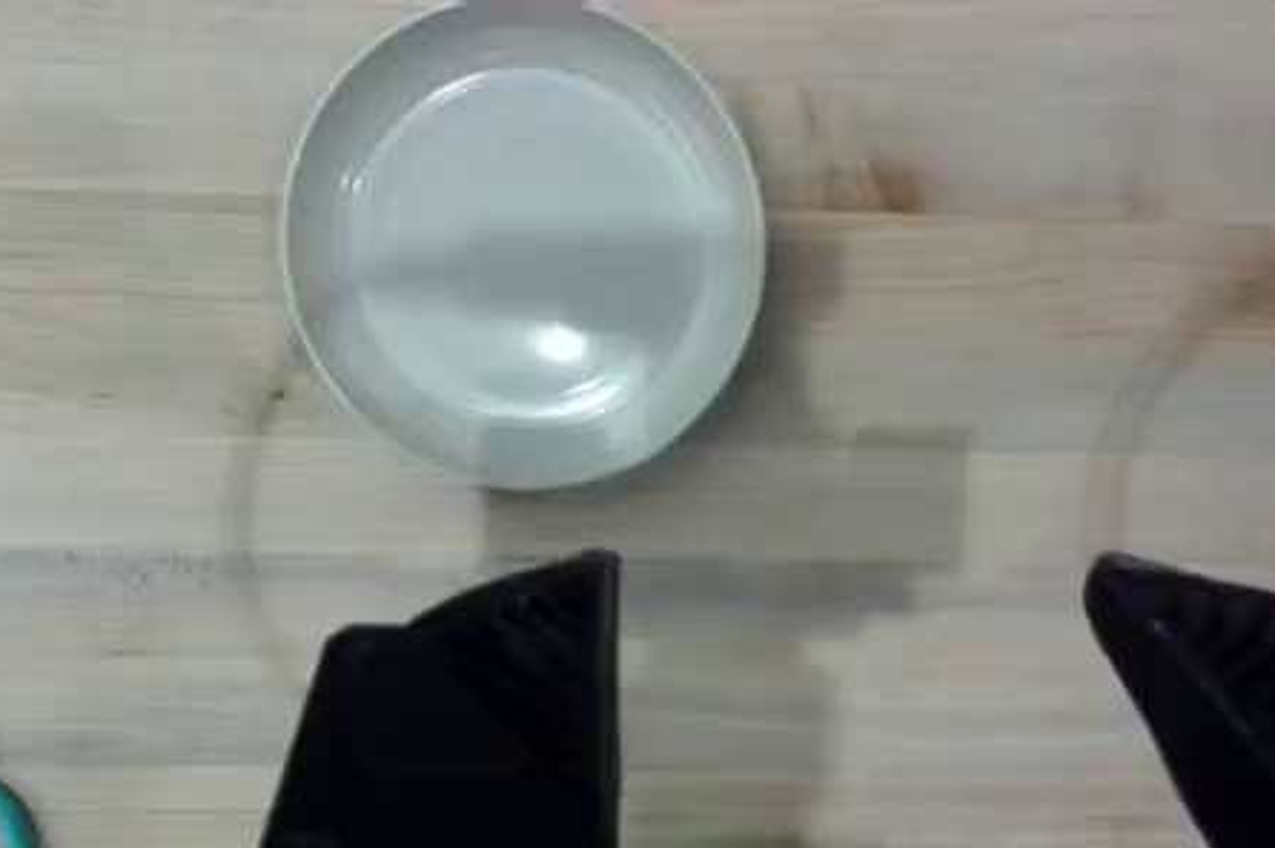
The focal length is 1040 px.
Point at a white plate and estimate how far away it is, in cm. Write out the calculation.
Pixel: (522, 201)
Endpoints: (305, 140), (743, 339)
Apparent size = sqrt((743 - 305)**2 + (339 - 140)**2) = 481 px
Physical size ~ 18.4 cm
Depth = focal length * physical size / apparent size = 1040 * 18.4 / 481 = 39.8 cm
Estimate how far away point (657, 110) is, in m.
0.399
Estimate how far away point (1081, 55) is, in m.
0.400
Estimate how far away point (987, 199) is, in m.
0.408
